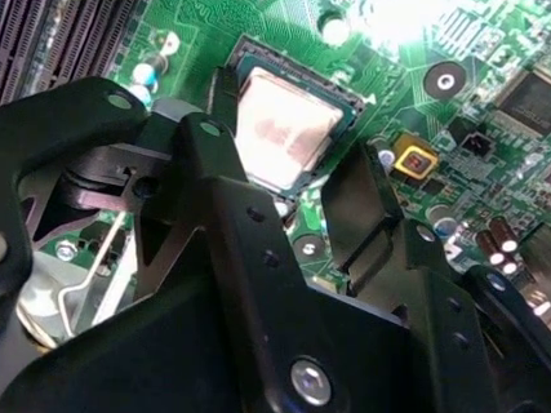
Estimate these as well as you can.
Could you tell me how far apart the spot at pixel (300, 399) and the spot at pixel (21, 383) really are (cm)?
Answer: 3.2 centimeters
Where along the depth axis is the spot at pixel (21, 383), counting from the camera (cm)?
Answer: 5.6 centimeters
Assess if the spot at pixel (452, 380) is at a larger distance from the camera than the spot at pixel (543, 257).
Answer: no
Which is closer: the spot at pixel (542, 350), the spot at pixel (382, 176)?
Answer: the spot at pixel (542, 350)
